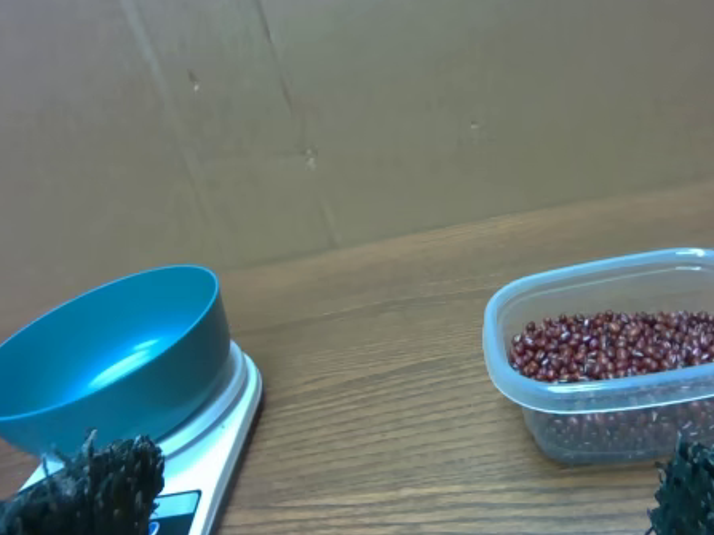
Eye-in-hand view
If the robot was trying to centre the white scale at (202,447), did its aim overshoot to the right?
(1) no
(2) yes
(2)
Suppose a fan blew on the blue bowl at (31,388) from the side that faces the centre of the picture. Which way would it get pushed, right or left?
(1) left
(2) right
(1)
